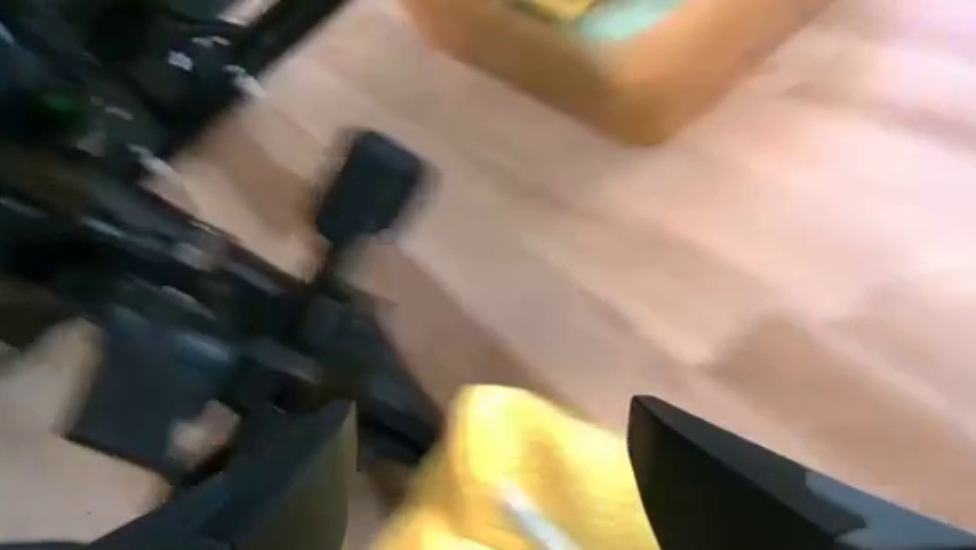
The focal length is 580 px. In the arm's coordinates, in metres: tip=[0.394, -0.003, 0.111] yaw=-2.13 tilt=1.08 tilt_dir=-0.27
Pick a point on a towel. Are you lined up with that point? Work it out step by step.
Towel: at (532, 520)
Spot straight below the gripper: (620, 541)
Error right in the picture ≈ -0.024 m
Error up in the picture ≈ 0.008 m
Picture right, in the arm's axes = (cos(yaw), sin(yaw)) = (cos(-2.13), sin(-2.13)) = (-0.531, -0.848)
Picture up, in the arm's axes = (-sin(yaw), cos(yaw)) = (0.848, -0.531)
Move = error right * picture right + error up * picture up = -0.024 * (-0.531, -0.848) + 0.008 * (0.848, -0.531) = (0.020, 0.016) m
Target = tip + move = (0.394, -0.003) + (0.020, 0.016) = (0.414, 0.013) m
Distance to move = sqrt(0.020^2 + 0.016^2) = 0.026 m
Lined up (within 0.02 m)? 0.026 >= 0.02, so no
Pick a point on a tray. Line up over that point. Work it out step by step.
Tray: at (639, 56)
Spot straight below the gripper: (620, 541)
Error right in the picture ≈ 0.049 m
Error up in the picture ≈ 0.193 m
Picture right, in the arm's axes = (cos(yaw), sin(yaw)) = (cos(-2.13), sin(-2.13)) = (-0.531, -0.848)
Picture up, in the arm's axes = (-sin(yaw), cos(yaw)) = (0.848, -0.531)
Move = error right * picture right + error up * picture up = 0.049 * (-0.531, -0.848) + 0.193 * (0.848, -0.531) = (0.138, -0.144) m
Target = tip + move = (0.394, -0.003) + (0.138, -0.144) = (0.532, -0.147) m
Distance to move = sqrt(0.138^2 + (-0.144)^2) = 0.199 m
Lined up to begin with (within 0.02 m)? 0.199 >= 0.02, so no
